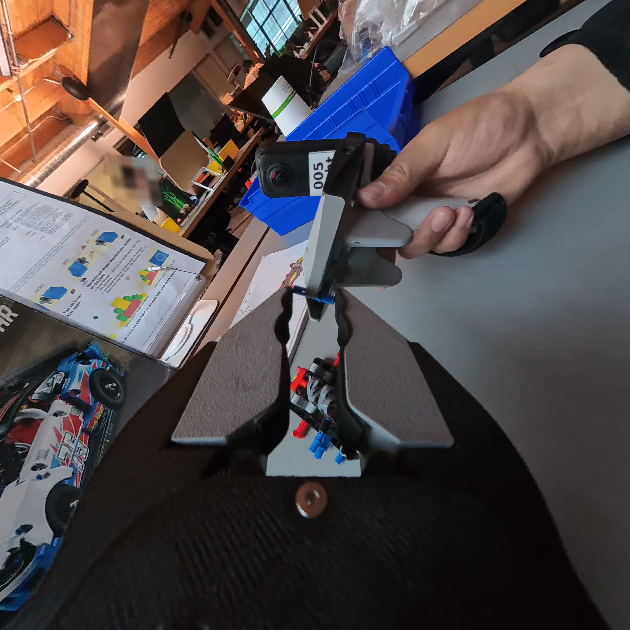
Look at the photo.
The spot at pixel (478, 348) lies at roughly 18.2 centimeters from the camera.
Of the spot at pixel (559, 203) and the spot at pixel (570, 281), the more remote from the camera is the spot at pixel (559, 203).
From the look of it, the spot at pixel (36, 47) is 378.0 centimeters from the camera.
Measured from the camera, the spot at pixel (526, 319) is 17.3 centimeters away.
In camera coordinates, the spot at pixel (23, 54) has a depth of 367.7 centimeters.
